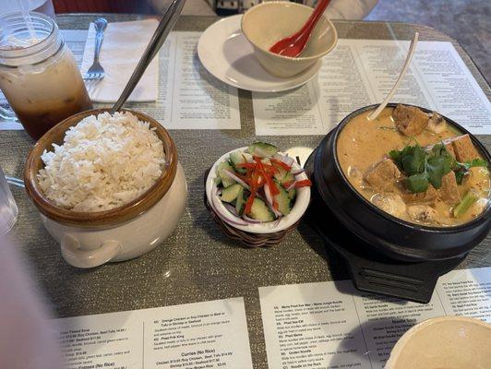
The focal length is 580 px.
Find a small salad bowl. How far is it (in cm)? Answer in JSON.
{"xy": [263, 202], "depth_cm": 53.1}
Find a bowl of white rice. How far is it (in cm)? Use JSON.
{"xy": [107, 184], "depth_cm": 49.4}
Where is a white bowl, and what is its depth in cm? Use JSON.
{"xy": [122, 232], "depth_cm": 49.7}
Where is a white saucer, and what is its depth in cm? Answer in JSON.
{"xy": [242, 60], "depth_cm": 76.2}
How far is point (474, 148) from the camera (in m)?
0.58
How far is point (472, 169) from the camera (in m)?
0.57
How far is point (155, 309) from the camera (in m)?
0.54
